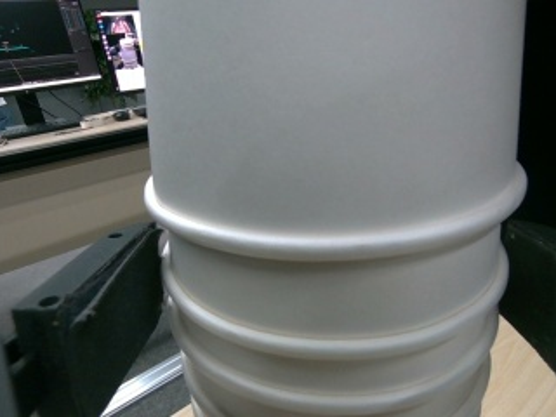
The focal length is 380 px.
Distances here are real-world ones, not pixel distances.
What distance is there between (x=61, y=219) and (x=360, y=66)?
4.952 ft

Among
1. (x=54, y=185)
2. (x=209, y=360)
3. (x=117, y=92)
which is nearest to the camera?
(x=209, y=360)

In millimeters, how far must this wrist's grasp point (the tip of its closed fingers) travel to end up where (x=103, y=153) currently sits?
1412

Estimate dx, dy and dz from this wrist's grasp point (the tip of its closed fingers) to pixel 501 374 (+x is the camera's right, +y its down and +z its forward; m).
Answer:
(0.210, 0.161, 0.254)

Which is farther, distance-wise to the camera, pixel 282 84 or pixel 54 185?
pixel 54 185

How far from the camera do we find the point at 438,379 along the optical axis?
6.5cm

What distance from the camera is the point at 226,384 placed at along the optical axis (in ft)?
0.22

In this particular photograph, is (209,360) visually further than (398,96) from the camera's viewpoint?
Yes

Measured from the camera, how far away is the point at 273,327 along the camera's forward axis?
61 mm

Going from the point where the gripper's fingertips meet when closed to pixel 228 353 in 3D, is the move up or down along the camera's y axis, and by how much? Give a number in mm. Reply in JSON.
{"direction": "down", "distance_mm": 18}

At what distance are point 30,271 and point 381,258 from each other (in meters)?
1.69

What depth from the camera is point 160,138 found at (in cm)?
6.5

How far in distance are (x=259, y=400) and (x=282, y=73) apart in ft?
0.17

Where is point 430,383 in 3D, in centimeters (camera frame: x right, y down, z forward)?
(2.7, 3.1, 6.4)

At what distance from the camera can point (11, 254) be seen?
1291 millimetres

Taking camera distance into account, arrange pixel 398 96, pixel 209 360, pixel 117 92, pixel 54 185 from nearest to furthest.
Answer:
1. pixel 398 96
2. pixel 209 360
3. pixel 54 185
4. pixel 117 92

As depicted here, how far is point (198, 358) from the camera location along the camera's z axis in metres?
0.07

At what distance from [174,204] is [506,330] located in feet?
1.54

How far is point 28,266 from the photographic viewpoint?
144.3cm

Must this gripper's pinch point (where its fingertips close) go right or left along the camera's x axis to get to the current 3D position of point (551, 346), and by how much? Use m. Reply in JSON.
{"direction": "right", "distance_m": 0.040}

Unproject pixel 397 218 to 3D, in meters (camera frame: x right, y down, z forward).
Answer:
(0.017, 0.001, 0.054)

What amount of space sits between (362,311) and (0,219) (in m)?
1.49

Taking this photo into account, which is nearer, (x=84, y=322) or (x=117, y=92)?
(x=84, y=322)

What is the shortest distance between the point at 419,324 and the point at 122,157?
1.48 m

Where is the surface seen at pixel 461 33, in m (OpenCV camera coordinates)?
(0.025, -0.024, 0.050)

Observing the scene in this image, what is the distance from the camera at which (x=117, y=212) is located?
1.46 meters

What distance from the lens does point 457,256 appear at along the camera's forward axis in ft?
0.20
